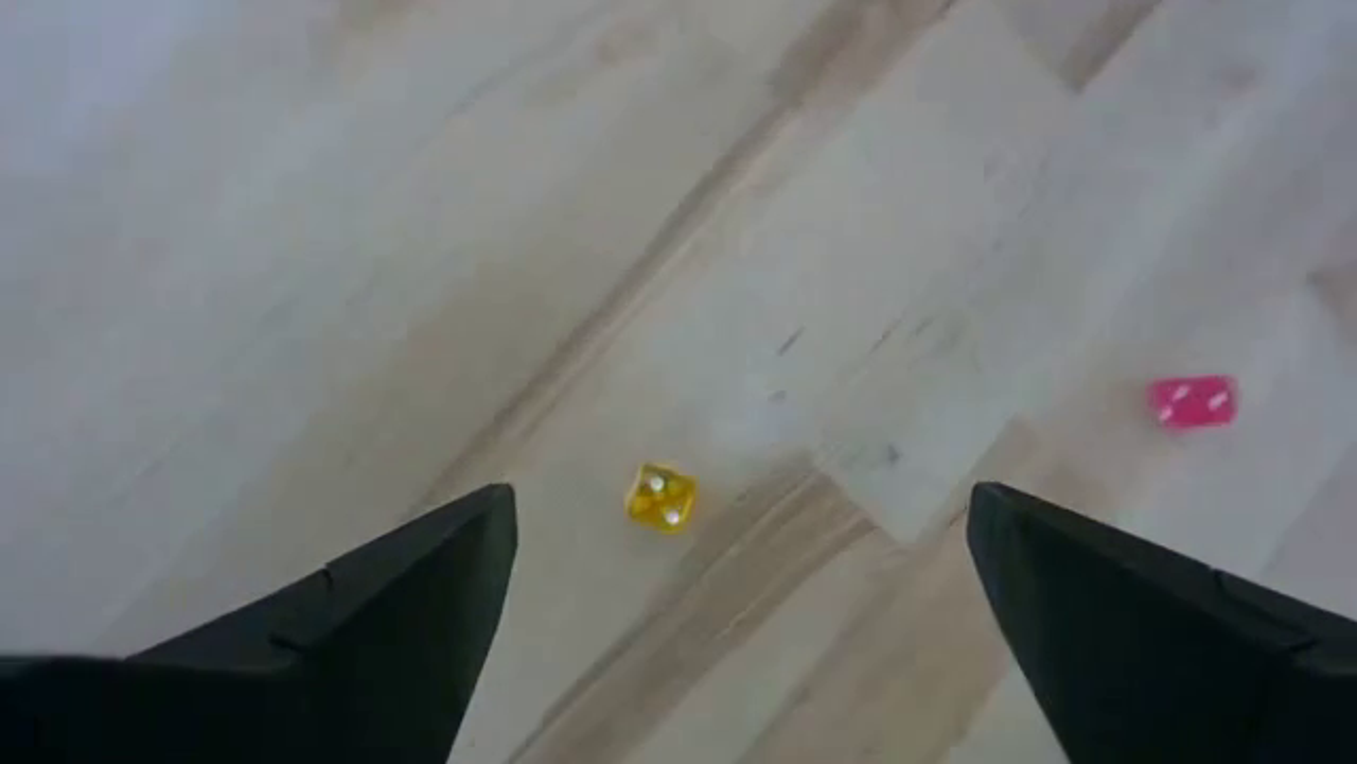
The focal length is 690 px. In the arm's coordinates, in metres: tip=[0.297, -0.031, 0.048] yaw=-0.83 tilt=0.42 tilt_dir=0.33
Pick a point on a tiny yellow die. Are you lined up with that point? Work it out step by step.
Tiny yellow die: at (662, 497)
Going straight down, the gripper lands at: (686, 475)
Error right in the picture ≈ -0.006 m
Error up in the picture ≈ -0.005 m
Picture right, in the arm's axes = (cos(yaw), sin(yaw)) = (cos(-0.83), sin(-0.83)) = (0.675, -0.738)
Picture up, in the arm's axes = (-sin(yaw), cos(yaw)) = (0.738, 0.675)
Move = error right × picture right + error up × picture up = -0.006 × (0.675, -0.738) + (-0.005) × (0.738, 0.675) = (-0.008, 0.001) m
Target = tip + move = (0.297, -0.031) + (-0.008, 0.001) = (0.289, -0.030) m
Length of the move = √((-0.008)² + 0.001²) = 0.008 m
Lined up (within 0.02 m)? 0.008 < 0.02, so yes
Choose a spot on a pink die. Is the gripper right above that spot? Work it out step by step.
Pink die: at (1194, 402)
Going straight down, the gripper lands at: (686, 475)
Error right in the picture ≈ 0.136 m
Error up in the picture ≈ 0.017 m
Picture right, in the arm's axes = (cos(yaw), sin(yaw)) = (cos(-0.83), sin(-0.83)) = (0.675, -0.738)
Picture up, in the arm's axes = (-sin(yaw), cos(yaw)) = (0.738, 0.675)
Move = error right × picture right + error up × picture up = 0.136 × (0.675, -0.738) + 0.017 × (0.738, 0.675) = (0.104, -0.089) m
Target = tip + move = (0.297, -0.031) + (0.104, -0.089) = (0.401, -0.120) m
Length of the move = √(0.104² + (-0.089)²) = 0.137 m
Lined up (within 0.02 m)? 0.137 ≥ 0.02, so no
